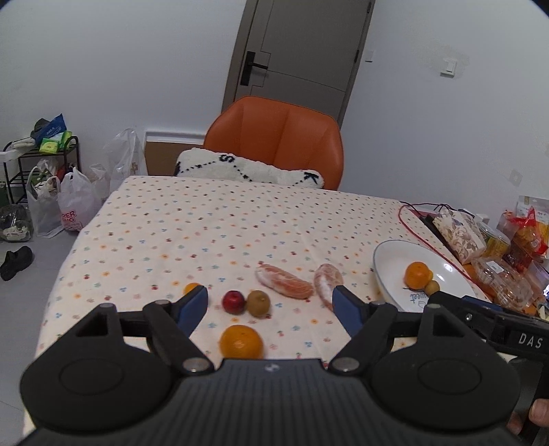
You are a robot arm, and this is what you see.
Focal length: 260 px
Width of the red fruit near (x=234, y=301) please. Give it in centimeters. 2.5 cm
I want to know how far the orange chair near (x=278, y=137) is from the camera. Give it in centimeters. 86.5 cm
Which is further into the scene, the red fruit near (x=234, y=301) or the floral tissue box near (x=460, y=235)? The floral tissue box
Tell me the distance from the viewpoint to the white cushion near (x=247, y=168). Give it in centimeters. 78.6 cm
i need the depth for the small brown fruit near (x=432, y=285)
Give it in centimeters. 33.1 cm
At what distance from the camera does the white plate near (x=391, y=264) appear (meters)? 0.373 m
